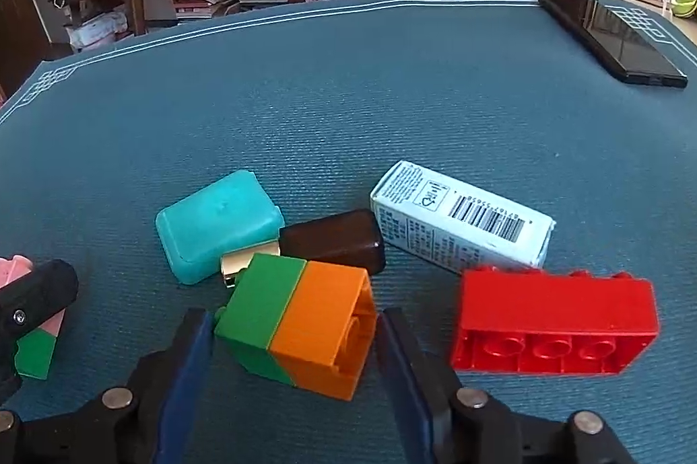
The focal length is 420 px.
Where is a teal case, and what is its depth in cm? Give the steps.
Pixel: (227, 216)
Edges: (165, 253), (270, 198)
Apparent size = √((270 - 165)² + (253 - 198)²) = 119 px
Real size ≈ 4.8 cm
Distance from the camera = focal length · real size / apparent size = 420 · 4.8 / 119 = 16.9 cm
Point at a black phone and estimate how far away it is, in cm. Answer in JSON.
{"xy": [598, 27], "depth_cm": 25.2}
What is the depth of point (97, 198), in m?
0.223
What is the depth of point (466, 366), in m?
0.117
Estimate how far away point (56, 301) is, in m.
0.137
